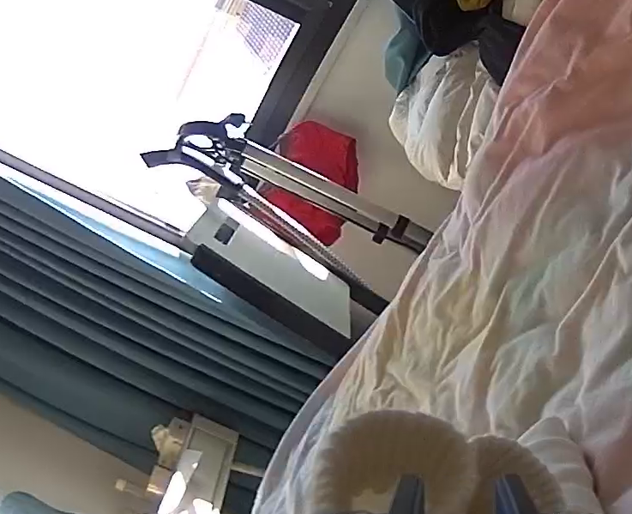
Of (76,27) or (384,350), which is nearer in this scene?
(384,350)

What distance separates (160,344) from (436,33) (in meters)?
1.365

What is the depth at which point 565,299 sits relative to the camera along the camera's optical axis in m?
0.411

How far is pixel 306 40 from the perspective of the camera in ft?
5.849

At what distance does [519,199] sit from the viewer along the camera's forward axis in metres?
0.504

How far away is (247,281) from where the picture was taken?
3.722 ft

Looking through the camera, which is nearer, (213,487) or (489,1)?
(489,1)

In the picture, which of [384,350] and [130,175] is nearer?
[384,350]

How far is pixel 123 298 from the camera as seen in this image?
6.624 feet

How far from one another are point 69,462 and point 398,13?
6.139 ft

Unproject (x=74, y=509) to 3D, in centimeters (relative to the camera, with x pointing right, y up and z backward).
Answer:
(-89.2, -83.7, -201.9)

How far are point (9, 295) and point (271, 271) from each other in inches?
52.40

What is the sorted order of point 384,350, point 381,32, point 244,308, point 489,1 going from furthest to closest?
point 244,308, point 381,32, point 489,1, point 384,350

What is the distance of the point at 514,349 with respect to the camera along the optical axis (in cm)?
44.7

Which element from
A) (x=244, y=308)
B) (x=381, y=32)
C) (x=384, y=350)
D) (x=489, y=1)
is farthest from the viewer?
(x=244, y=308)

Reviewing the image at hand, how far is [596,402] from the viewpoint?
32.4 centimetres

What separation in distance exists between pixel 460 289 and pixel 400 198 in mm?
1254

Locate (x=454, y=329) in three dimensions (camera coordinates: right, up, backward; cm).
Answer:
(12.3, -6.4, -55.4)

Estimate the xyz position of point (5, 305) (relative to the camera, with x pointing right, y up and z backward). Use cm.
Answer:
(-113.6, -13.4, -212.0)

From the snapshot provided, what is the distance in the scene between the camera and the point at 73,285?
2.019 m

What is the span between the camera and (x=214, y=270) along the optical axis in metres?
1.130

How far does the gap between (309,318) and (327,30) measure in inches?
38.09

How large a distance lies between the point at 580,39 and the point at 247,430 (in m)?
1.947
